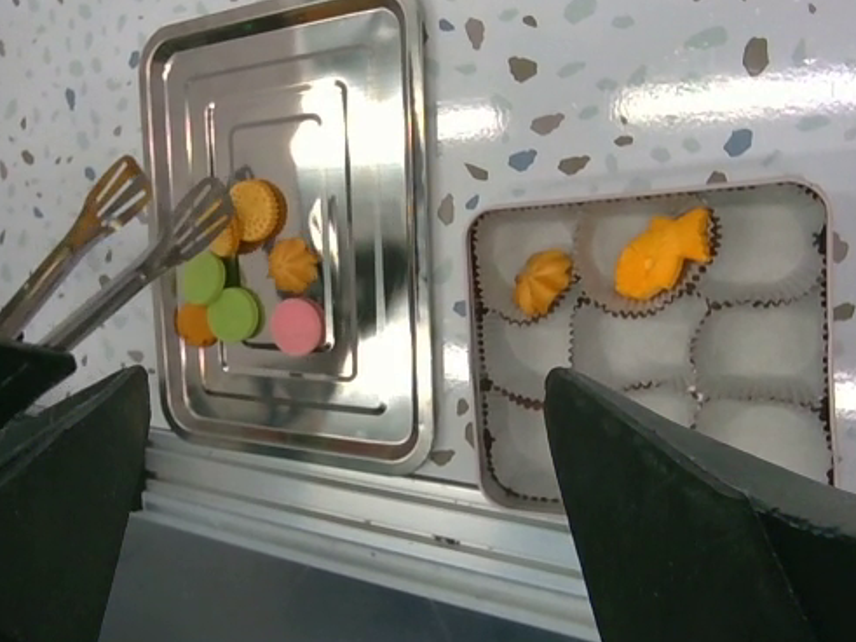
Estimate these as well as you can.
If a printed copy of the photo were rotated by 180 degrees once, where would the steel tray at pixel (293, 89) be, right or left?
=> right
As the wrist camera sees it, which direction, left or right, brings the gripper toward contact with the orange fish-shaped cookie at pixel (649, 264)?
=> right
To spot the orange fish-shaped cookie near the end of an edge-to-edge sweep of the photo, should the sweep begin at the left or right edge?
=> left
